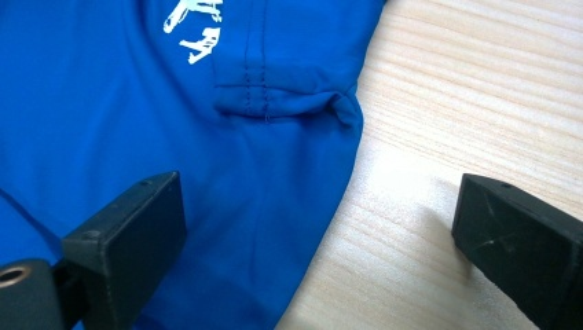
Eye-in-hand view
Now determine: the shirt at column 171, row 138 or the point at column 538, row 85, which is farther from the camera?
the point at column 538, row 85
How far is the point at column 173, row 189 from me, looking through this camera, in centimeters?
7.8 cm
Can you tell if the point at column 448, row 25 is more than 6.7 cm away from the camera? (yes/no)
yes
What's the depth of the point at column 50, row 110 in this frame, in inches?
4.8 in
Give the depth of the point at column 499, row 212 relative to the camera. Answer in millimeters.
69 mm
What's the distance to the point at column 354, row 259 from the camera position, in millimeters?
95 mm
